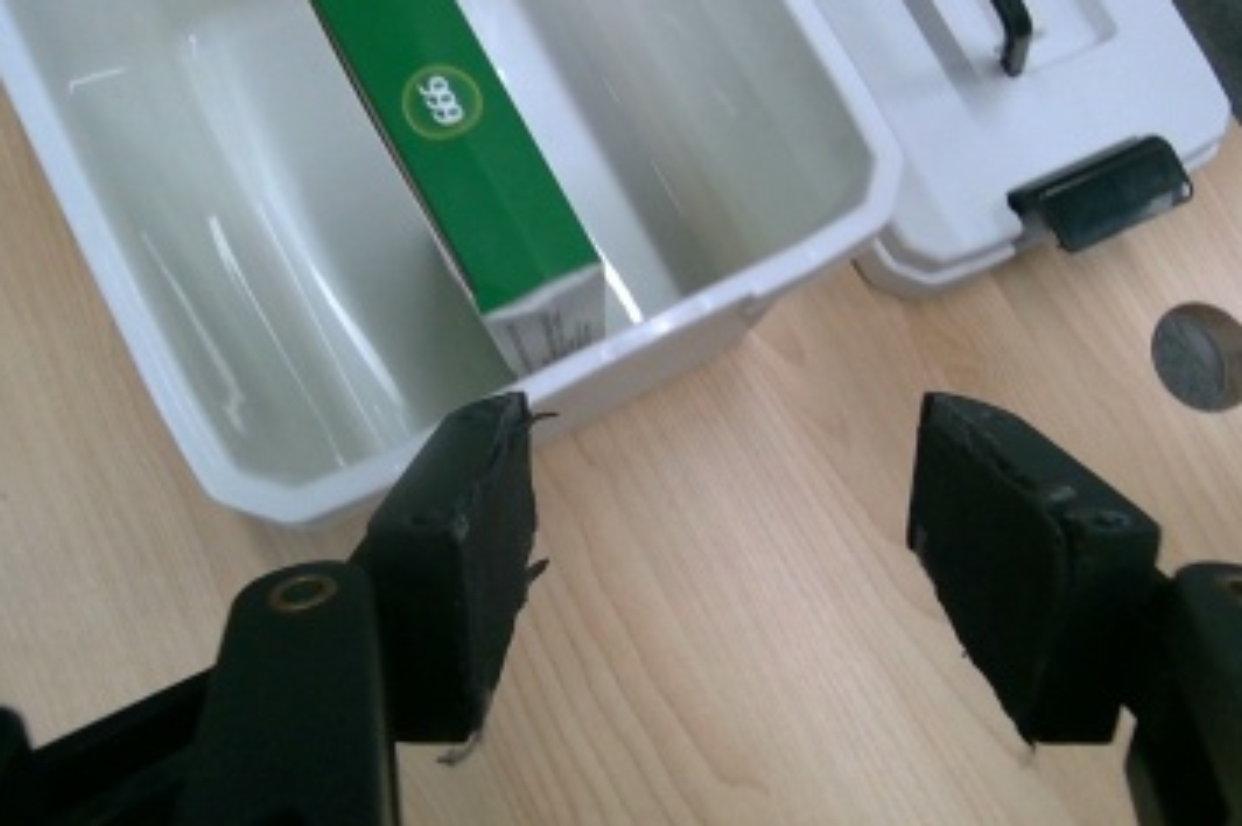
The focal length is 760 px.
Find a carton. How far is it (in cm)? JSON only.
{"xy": [449, 152], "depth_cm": 15.4}
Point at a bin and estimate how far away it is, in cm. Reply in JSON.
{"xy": [271, 292], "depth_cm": 28.8}
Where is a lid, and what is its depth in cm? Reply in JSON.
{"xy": [1044, 96], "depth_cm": 31.0}
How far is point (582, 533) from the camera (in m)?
0.29
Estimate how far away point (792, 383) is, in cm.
30.6
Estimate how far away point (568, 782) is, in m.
0.27
